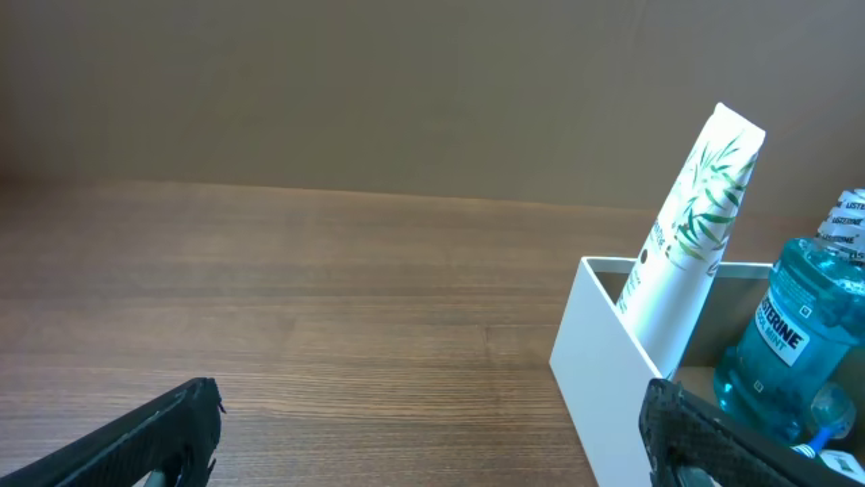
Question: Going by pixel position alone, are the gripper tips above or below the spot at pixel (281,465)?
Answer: The gripper tips appear above the spot at pixel (281,465) in the photo.

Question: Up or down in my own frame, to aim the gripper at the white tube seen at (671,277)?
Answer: In the gripper's own frame, the vertical direction toward the white tube seen at (671,277) is down.

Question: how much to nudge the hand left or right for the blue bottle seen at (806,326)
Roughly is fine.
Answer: For the blue bottle seen at (806,326): 9 inches to the right.

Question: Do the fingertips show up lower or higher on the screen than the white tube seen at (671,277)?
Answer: In the shot, the fingertips appear lower than the white tube seen at (671,277).

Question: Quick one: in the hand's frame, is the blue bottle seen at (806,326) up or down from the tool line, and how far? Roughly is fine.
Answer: In gripper coordinates, the vertical correction needed to align with the blue bottle seen at (806,326) is 3 inches down.

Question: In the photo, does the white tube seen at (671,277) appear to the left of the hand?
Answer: No

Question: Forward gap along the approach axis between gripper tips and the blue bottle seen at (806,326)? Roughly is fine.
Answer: Close to 5 inches.

